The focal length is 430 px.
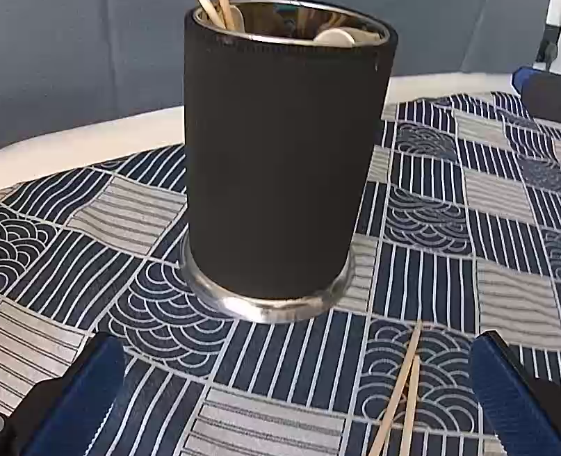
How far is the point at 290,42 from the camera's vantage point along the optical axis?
156 mm

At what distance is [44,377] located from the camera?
20.1 centimetres

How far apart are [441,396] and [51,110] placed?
16.19 inches

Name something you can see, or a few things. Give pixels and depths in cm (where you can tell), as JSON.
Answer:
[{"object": "holder", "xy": [286, 163], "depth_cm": 19.1}, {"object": "spoon", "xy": [336, 36]}]

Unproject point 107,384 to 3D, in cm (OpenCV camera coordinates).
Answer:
(-4.4, 3.9, 9.6)

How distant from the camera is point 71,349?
218 millimetres

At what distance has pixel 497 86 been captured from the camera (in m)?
0.642

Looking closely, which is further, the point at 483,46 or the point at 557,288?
the point at 483,46

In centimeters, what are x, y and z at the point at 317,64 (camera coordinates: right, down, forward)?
(1.4, -6.5, 16.1)

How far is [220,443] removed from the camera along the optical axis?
18.9 cm

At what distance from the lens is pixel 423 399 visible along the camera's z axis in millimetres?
215

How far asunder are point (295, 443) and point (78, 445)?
13.9 cm

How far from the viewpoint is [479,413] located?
0.679ft

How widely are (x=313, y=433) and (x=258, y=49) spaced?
0.590 feet

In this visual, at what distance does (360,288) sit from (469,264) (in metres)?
0.094

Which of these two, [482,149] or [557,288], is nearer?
[557,288]

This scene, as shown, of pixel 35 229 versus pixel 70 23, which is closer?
pixel 35 229

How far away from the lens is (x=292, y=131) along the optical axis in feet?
0.591
